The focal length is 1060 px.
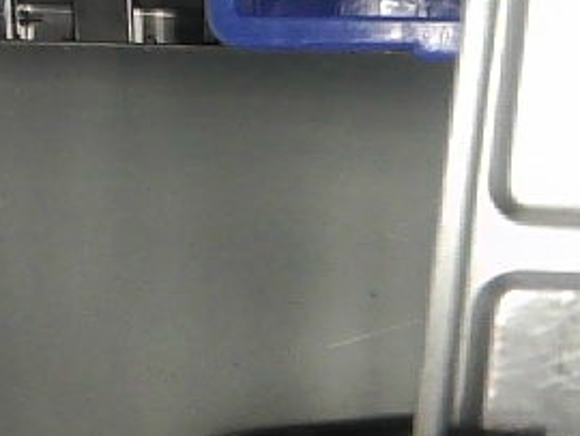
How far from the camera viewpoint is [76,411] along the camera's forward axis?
3.091ft

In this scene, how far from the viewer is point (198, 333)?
0.940 meters

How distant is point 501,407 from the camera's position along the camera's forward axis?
0.427 feet

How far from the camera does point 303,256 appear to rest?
967mm

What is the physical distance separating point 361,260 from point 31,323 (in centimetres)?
31.0

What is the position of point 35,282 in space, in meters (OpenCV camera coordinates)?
(-0.214, 0.056, 0.926)

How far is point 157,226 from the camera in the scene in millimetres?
925

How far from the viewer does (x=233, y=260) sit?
932 millimetres

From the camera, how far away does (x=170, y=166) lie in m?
0.925

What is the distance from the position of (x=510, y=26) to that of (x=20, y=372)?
85.9 cm

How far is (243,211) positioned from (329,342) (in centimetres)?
19.0

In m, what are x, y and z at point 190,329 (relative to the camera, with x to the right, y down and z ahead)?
(-0.087, 0.098, 0.937)

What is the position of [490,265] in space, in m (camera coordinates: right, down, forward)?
(0.025, 0.006, 0.129)

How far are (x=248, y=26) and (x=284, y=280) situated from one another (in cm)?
30.7

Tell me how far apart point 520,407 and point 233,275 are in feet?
2.650

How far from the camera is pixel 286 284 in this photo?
0.964 metres

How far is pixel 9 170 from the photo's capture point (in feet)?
3.051

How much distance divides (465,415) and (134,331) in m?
0.823
